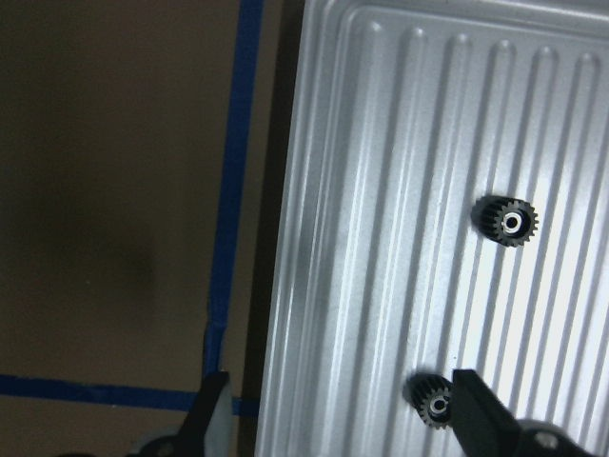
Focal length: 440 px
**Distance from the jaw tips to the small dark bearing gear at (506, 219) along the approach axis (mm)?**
44 mm

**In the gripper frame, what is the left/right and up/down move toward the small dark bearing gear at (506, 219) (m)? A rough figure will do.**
0.08 m right, then 0.06 m up

